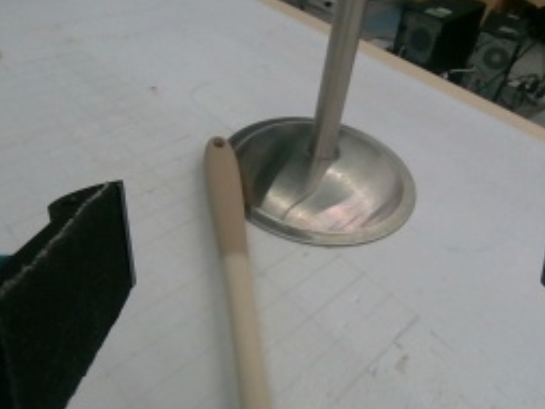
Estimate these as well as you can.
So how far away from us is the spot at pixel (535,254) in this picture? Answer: About 310 mm.
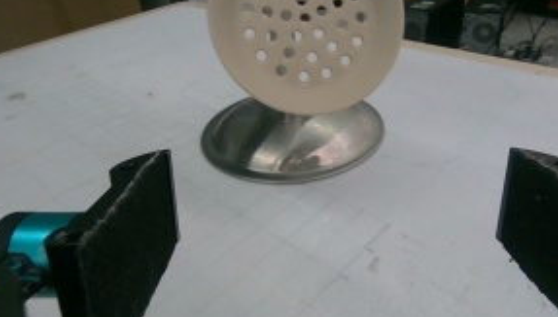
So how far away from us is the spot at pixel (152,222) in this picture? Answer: About 87 mm.
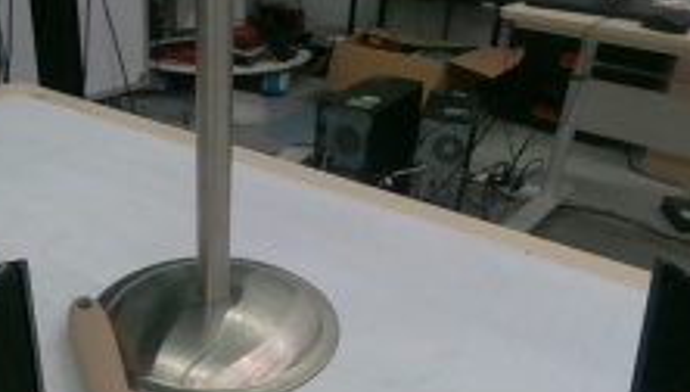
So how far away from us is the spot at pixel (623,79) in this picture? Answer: About 2428 mm.
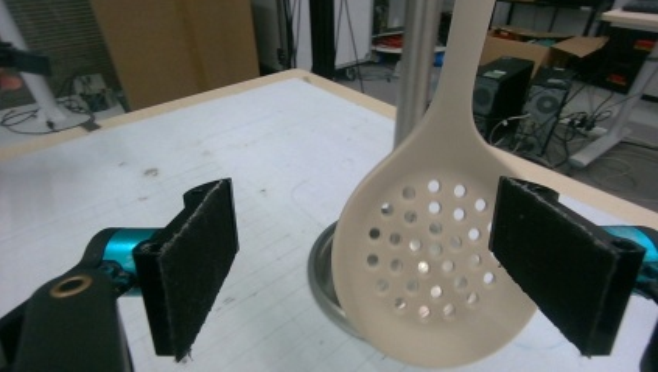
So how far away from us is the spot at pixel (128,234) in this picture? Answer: About 78 mm.
